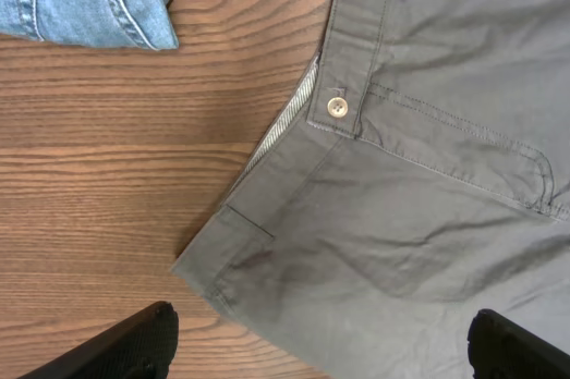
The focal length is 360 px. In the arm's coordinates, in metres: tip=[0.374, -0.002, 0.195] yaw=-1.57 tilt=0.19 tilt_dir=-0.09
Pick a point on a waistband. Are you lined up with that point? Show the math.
Waistband: pixel (262, 207)
Where the gripper would land: (321, 172)
Offset right in the image ≈ -0.050 m
Offset up in the image ≈ -0.030 m
Image right, in the arm's axes = (cos(yaw), sin(yaw)) = (cos(-1.57), sin(-1.57)) = (0.001, -1.000)
Image up, in the arm's axes = (-sin(yaw), cos(yaw)) = (1.000, 0.001)
Move = offset right × image right + offset up × image up = -0.050 × (0.001, -1.000) + (-0.030) × (1.000, 0.001) = (-0.030, 0.050) m
Target = tip + move = (0.374, -0.002) + (-0.030, 0.050) = (0.344, 0.048) m
Length of the move = √((-0.030)² + 0.050²) = 0.058 m
Lined up (within 0.02 m)? 0.058 ≥ 0.02, so no
